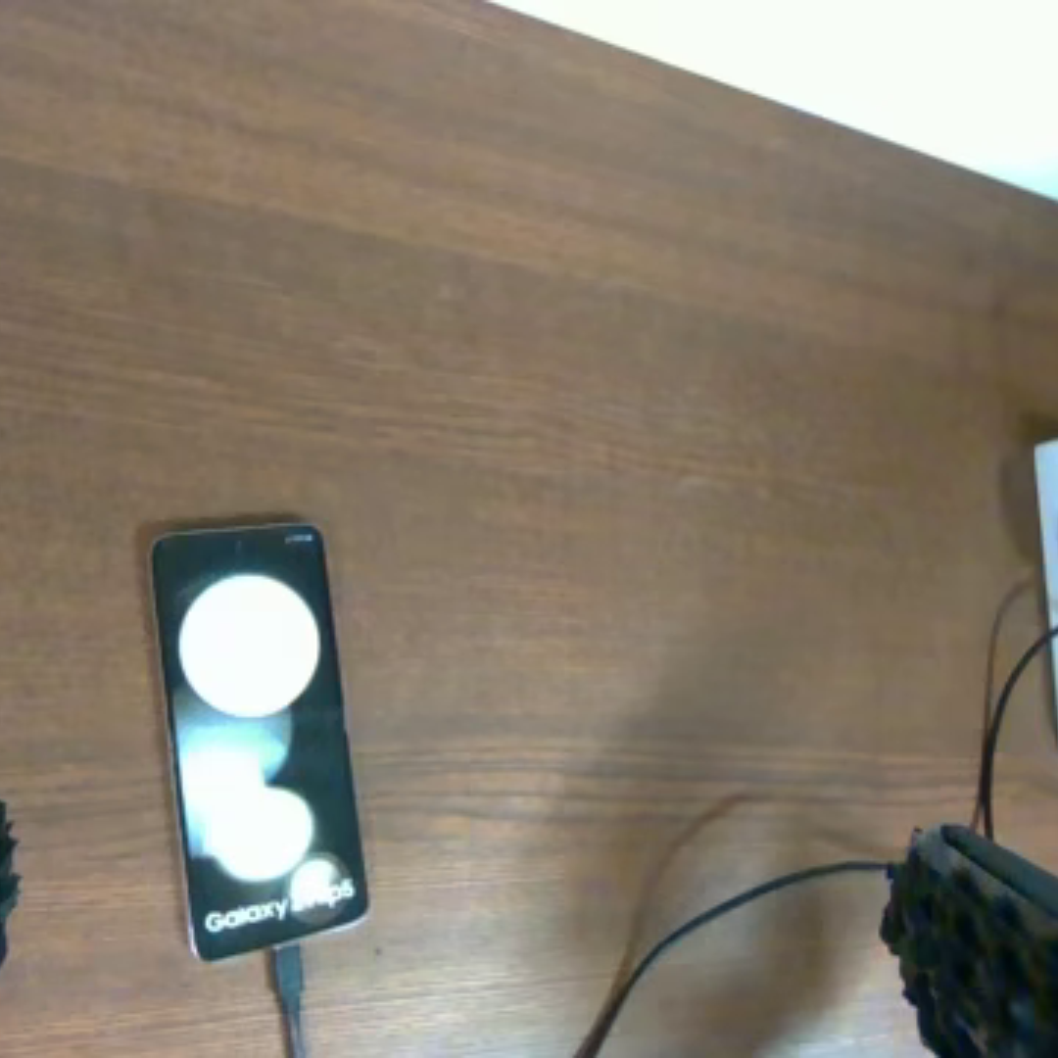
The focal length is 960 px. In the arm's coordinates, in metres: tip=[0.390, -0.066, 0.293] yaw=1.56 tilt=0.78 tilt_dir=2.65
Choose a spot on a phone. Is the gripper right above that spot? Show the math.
Phone: at (271, 841)
Where the gripper would land: (136, 775)
Error right in the image ≈ 0.053 m
Error up in the image ≈ -0.026 m
Image right, in the arm's axes = (cos(yaw), sin(yaw)) = (cos(1.56), sin(1.56)) = (0.011, 1.000)
Image up, in the arm's axes = (-sin(yaw), cos(yaw)) = (-1.000, 0.011)
Move = error right × image right + error up × image up = 0.053 × (0.011, 1.000) + (-0.026) × (-1.000, 0.011) = (0.027, 0.053) m
Target = tip + move = (0.390, -0.066) + (0.027, 0.053) = (0.417, -0.013) m
Length of the move = √(0.027² + 0.053²) = 0.059 m
Lined up (within 0.02 m)? 0.059 ≥ 0.02, so no
